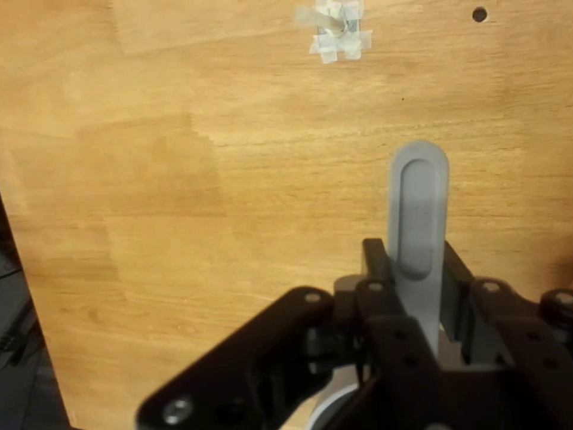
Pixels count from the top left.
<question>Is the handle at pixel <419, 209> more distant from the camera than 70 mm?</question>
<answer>yes</answer>
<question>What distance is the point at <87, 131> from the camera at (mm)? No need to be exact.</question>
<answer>457 mm</answer>
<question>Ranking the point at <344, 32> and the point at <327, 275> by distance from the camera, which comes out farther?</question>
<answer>the point at <327, 275></answer>
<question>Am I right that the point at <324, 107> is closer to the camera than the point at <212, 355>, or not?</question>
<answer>no</answer>
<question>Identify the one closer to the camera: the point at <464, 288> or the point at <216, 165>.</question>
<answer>the point at <464, 288></answer>
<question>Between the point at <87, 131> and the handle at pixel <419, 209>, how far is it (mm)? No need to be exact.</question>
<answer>405 mm</answer>
